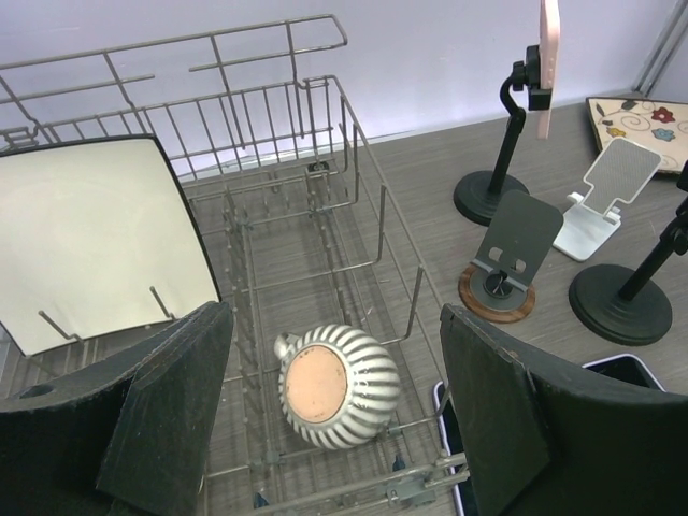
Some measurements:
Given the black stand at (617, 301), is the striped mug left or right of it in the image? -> left
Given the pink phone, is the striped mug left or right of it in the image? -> left
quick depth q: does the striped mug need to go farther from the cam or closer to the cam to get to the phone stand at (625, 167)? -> farther
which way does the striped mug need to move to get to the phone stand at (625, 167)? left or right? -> right
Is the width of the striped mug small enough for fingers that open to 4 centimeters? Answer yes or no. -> no
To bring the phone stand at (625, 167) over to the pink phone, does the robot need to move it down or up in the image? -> up
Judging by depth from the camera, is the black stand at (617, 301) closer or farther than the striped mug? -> farther
